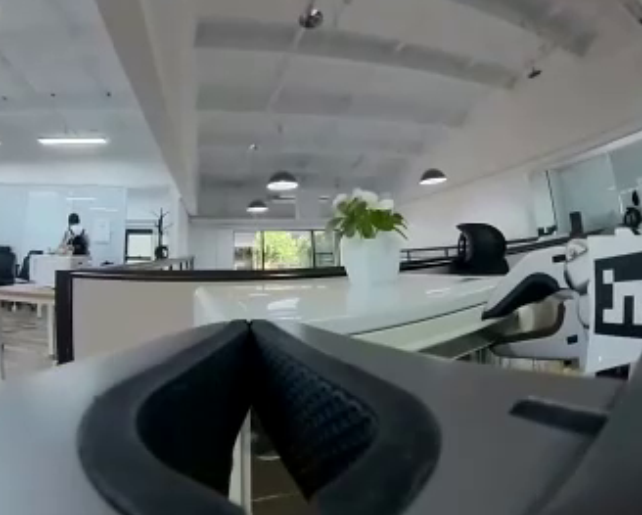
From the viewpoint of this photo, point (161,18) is 1.12 metres away.
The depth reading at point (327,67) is 3.67 metres.
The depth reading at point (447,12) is 2.81 metres.
